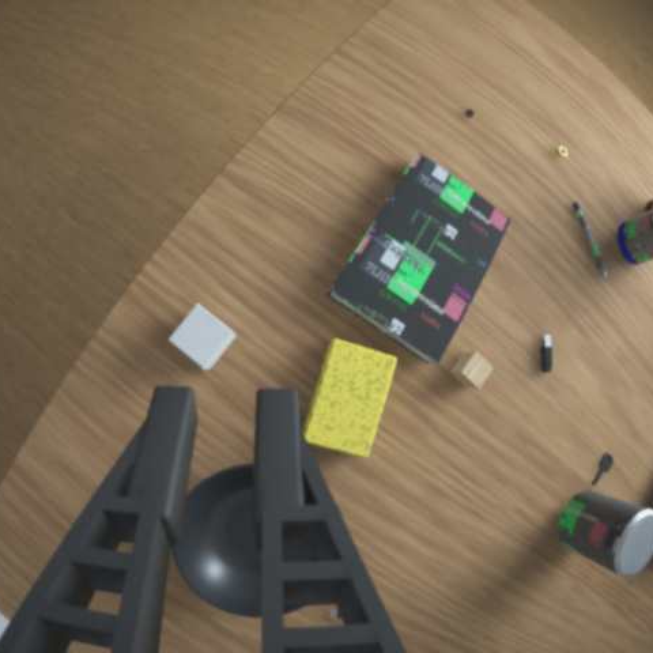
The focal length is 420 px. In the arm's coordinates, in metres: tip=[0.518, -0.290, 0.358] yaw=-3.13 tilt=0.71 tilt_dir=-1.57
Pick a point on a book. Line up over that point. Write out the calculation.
Book: at (422, 260)
Where the gripper would land, going straight down: (253, 377)
Offset right in the image ≈ 0.154 m
Offset up in the image ≈ 0.109 m
Image right, in the arm's axes = (cos(yaw), sin(yaw)) = (cos(-3.13), sin(-3.13)) = (-1.000, -0.012)
Image up, in the arm's axes = (-sin(yaw), cos(yaw)) = (0.012, -1.000)
Move = offset right × image right + offset up × image up = 0.154 × (-1.000, -0.012) + 0.109 × (0.012, -1.000) = (-0.153, -0.111) m
Goal = tip + move = (0.518, -0.290) + (-0.153, -0.111) = (0.365, -0.401) m
Distance to move = √((-0.153)² + (-0.111)²) = 0.189 m
Lined up already (within 0.02 m)? 0.189 ≥ 0.02, so no
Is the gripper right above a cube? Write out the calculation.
Cube: at (202, 336)
Where the gripper would land, going straight down: (253, 377)
Offset right in the image ≈ -0.043 m
Offset up in the image ≈ 0.033 m
Image right, in the arm's axes = (cos(yaw), sin(yaw)) = (cos(-3.13), sin(-3.13)) = (-1.000, -0.012)
Image up, in the arm's axes = (-sin(yaw), cos(yaw)) = (0.012, -1.000)
Move = offset right × image right + offset up × image up = -0.043 × (-1.000, -0.012) + 0.033 × (0.012, -1.000) = (0.043, -0.032) m
Goal = tip + move = (0.518, -0.290) + (0.043, -0.032) = (0.561, -0.322) m
Distance to move = √(0.043² + (-0.032)²) = 0.054 m
Lined up (within 0.02 m)? 0.054 ≥ 0.02, so no
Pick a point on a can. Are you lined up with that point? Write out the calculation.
Can: at (610, 531)
Where the gripper would land, going straight down: (253, 377)
Offset right in the image ≈ 0.352 m
Offset up in the image ≈ -0.160 m
Image right, in the arm's axes = (cos(yaw), sin(yaw)) = (cos(-3.13), sin(-3.13)) = (-1.000, -0.012)
Image up, in the arm's axes = (-sin(yaw), cos(yaw)) = (0.012, -1.000)
Move = offset right × image right + offset up × image up = 0.352 × (-1.000, -0.012) + (-0.160) × (0.012, -1.000) = (-0.354, 0.156) m
Goal = tip + move = (0.518, -0.290) + (-0.354, 0.156) = (0.164, -0.134) m
Distance to move = √((-0.354)² + 0.156²) = 0.387 m
Lined up (within 0.02 m)? 0.387 ≥ 0.02, so no
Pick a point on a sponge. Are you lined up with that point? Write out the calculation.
Sponge: at (348, 397)
Where the gripper would land, going straight down: (253, 377)
Offset right in the image ≈ 0.084 m
Offset up in the image ≈ -0.017 m
Image right, in the arm's axes = (cos(yaw), sin(yaw)) = (cos(-3.13), sin(-3.13)) = (-1.000, -0.012)
Image up, in the arm's axes = (-sin(yaw), cos(yaw)) = (0.012, -1.000)
Move = offset right × image right + offset up × image up = 0.084 × (-1.000, -0.012) + (-0.017) × (0.012, -1.000) = (-0.084, 0.016) m
Goal = tip + move = (0.518, -0.290) + (-0.084, 0.016) = (0.434, -0.274) m
Distance to move = √((-0.084)² + 0.016²) = 0.086 m
Lined up (within 0.02 m)? 0.086 ≥ 0.02, so no
